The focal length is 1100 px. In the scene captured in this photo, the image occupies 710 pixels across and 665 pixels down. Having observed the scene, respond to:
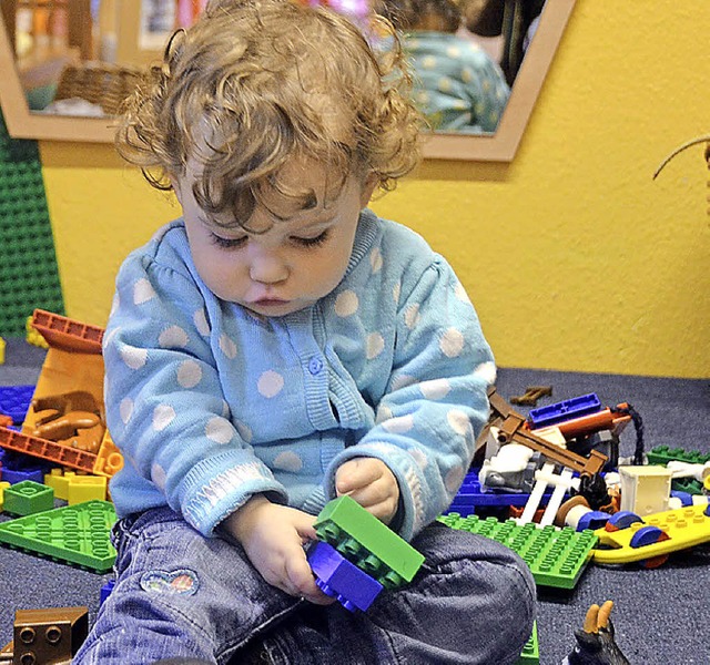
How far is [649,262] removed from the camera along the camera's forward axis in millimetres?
1861

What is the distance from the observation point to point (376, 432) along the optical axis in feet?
2.47

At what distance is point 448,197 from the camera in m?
1.87

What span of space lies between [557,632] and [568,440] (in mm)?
403

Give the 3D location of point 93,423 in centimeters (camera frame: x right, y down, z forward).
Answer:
(-30, 10, 125)

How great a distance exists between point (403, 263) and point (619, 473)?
1.53 feet

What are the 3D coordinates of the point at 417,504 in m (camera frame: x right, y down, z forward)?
(0.04, 0.12, 0.73)

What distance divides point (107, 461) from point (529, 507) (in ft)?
1.51

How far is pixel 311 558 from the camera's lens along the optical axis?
2.23 feet

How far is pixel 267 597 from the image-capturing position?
706mm

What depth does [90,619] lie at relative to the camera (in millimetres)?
858

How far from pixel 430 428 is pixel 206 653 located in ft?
0.72

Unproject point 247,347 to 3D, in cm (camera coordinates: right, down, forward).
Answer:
(-8, 1, 78)

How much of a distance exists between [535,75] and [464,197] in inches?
9.1

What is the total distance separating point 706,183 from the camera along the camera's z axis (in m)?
1.84

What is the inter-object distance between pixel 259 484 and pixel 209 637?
102 millimetres

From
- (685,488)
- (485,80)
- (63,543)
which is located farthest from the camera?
(485,80)

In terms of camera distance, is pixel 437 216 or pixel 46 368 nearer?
pixel 46 368

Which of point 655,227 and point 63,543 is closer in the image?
point 63,543

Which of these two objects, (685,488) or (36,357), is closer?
(685,488)

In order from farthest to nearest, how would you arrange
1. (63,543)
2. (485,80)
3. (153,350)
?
1. (485,80)
2. (63,543)
3. (153,350)

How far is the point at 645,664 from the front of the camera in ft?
2.66

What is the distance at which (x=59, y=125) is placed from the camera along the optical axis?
6.16ft
